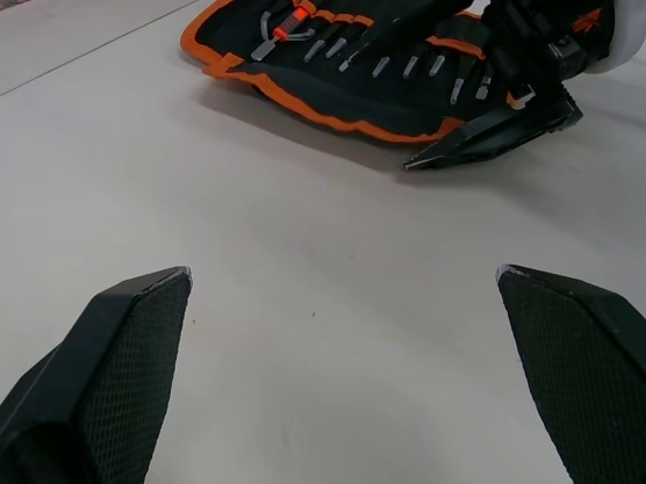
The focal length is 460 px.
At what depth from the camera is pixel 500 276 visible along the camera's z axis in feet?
0.344

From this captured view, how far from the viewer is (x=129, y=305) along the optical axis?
0.071 m

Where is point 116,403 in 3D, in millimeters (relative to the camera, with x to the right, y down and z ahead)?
(-29, 23, 64)

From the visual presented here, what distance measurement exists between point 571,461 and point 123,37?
0.337 m

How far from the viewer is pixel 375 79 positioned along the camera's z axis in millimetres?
276

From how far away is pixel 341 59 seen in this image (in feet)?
0.943

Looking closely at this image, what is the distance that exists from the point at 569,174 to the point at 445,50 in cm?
12.4

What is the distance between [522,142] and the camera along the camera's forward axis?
0.228m

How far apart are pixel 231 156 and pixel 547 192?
0.158 m

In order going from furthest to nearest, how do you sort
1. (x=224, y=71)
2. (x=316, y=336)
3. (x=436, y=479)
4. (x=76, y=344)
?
(x=224, y=71) → (x=316, y=336) → (x=436, y=479) → (x=76, y=344)

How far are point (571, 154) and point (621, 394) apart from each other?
0.214m

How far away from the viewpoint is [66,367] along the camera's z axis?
60mm

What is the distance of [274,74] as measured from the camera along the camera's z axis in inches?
10.03

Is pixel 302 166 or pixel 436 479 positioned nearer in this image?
pixel 436 479

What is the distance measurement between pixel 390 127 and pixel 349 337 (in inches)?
4.85

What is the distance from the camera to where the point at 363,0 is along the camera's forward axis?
0.347 m

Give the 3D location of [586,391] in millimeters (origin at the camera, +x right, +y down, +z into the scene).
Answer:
(41, 24, 73)

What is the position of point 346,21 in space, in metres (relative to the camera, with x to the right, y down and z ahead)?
(0.017, -0.155, 0.318)

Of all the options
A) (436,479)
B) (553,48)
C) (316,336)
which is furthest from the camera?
(553,48)

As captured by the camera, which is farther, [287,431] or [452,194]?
[452,194]

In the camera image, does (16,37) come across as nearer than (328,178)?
No

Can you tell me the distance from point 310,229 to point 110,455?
0.478 ft

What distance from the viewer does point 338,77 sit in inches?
10.81
